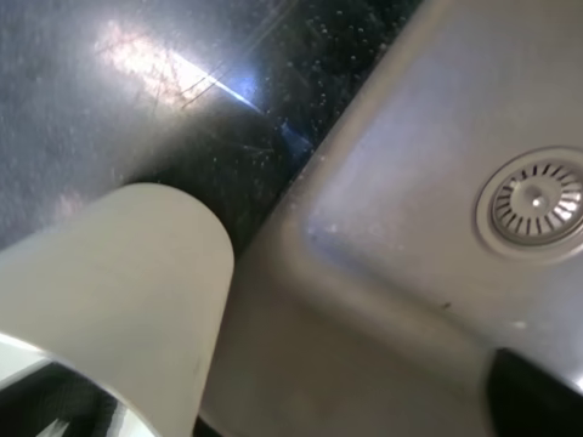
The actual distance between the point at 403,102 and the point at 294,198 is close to 5.1 centimetres.
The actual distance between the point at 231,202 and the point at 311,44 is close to 6.4 centimetres.
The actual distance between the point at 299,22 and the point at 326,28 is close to 0.8 centimetres.
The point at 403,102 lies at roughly 12.3 centimetres from the camera.
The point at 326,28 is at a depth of 11.4 centimetres.
